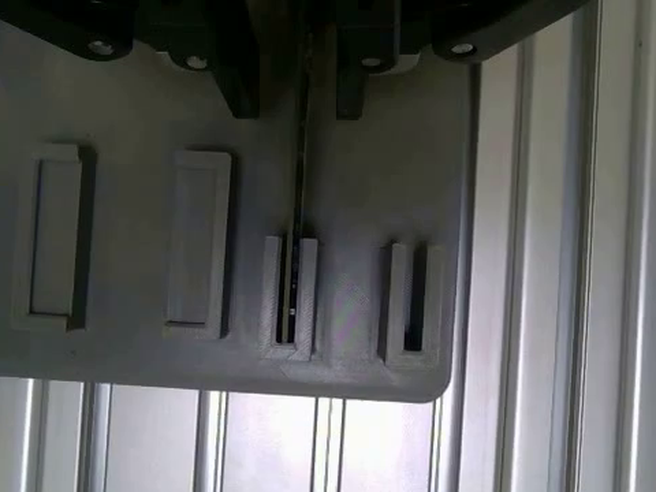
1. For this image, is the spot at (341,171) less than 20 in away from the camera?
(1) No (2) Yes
2
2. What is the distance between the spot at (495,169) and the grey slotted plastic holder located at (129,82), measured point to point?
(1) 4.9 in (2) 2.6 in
1
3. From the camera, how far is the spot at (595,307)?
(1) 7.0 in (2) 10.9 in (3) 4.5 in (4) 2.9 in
1
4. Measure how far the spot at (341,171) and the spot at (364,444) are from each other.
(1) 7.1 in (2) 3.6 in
2
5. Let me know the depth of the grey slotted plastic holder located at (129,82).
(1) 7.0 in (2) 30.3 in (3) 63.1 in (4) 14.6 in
1
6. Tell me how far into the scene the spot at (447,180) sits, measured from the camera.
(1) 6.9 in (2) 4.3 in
1
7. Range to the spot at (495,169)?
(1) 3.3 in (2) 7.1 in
2
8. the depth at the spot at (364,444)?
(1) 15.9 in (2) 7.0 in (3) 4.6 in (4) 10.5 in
2
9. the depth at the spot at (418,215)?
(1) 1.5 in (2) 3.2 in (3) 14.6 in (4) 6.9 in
4
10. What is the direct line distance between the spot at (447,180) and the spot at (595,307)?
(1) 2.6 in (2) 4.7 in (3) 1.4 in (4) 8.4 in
1
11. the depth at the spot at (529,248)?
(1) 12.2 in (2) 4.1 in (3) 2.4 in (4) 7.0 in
4
